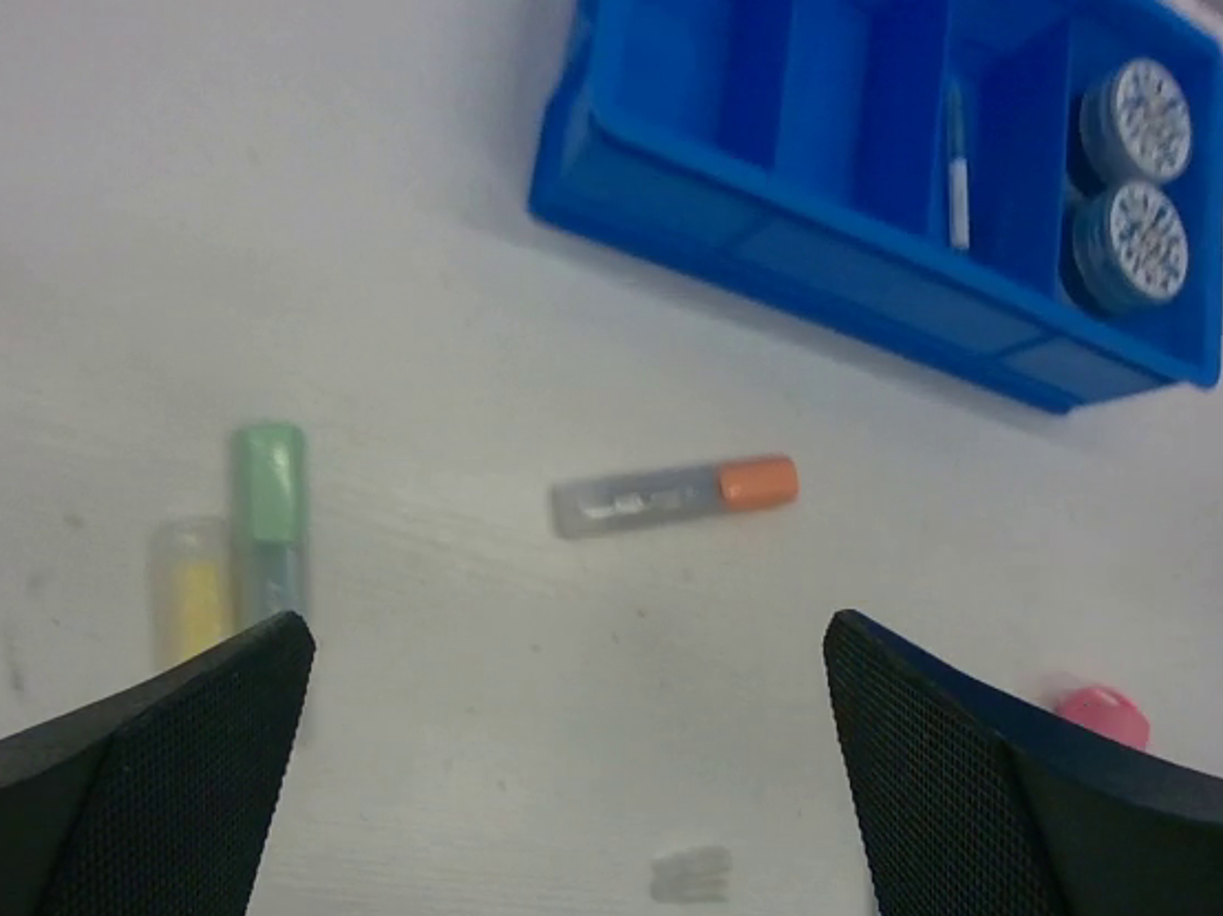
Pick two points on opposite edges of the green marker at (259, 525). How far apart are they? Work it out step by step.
Real span ≈ 2.5 cm
Edge pixels: (232, 525), (305, 525)
Apparent span = 305 - 232 = 73 px
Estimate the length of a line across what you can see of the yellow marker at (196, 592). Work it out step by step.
Real span ≈ 2.4 cm
Edge pixels: (156, 595), (229, 590)
Apparent span = sqrt((229 - 156)^2 + (595 - 590)^2) = 73 px
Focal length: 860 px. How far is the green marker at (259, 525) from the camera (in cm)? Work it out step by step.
Depth = focal length * real span / apparent span = 860 * 2.5 / 73 = 29.5 cm
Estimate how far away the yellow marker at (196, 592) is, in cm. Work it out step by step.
Depth = focal length * real span / apparent span = 860 * 2.4 / 73 = 28.3 cm
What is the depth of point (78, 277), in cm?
29.9
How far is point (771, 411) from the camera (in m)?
0.412
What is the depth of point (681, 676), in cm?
37.9
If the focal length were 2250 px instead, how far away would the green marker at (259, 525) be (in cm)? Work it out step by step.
Depth = focal length * real span / apparent span = 2250 * 2.5 / 73 = 77.1 cm
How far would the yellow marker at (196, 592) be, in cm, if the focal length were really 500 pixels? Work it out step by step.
Depth = focal length * real span / apparent span = 500 * 2.4 / 73 = 16.4 cm
